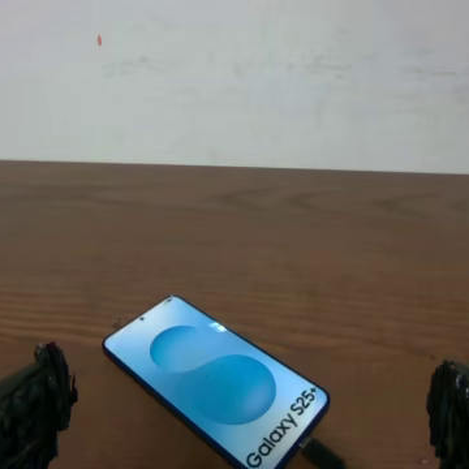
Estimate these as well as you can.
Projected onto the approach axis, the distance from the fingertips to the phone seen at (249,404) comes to 12.3 cm.
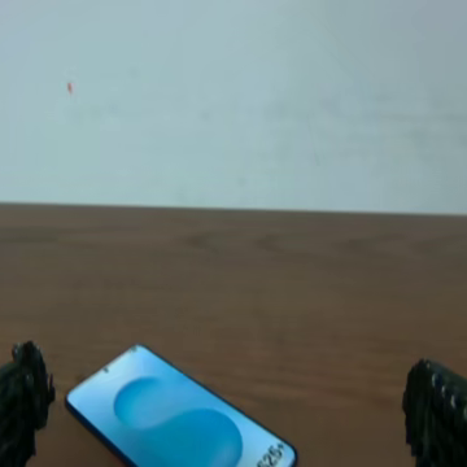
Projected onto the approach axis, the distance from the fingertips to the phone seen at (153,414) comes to 13.5 cm.
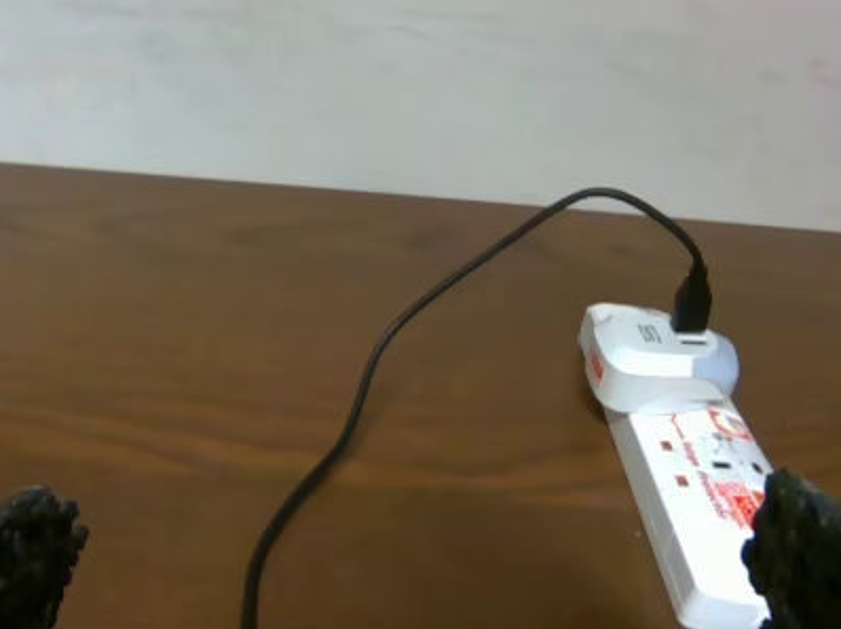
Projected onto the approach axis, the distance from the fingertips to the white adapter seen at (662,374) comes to 20.9 cm.
